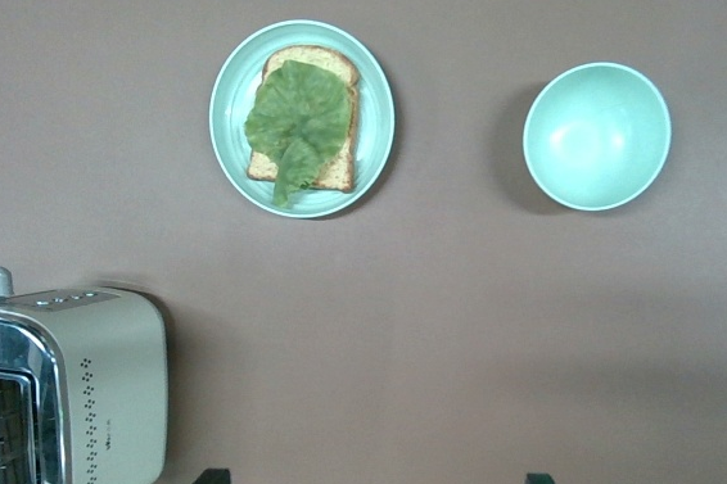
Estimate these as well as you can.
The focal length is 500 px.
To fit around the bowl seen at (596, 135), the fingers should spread 14 cm.
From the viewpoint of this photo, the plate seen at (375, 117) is 53 cm away.
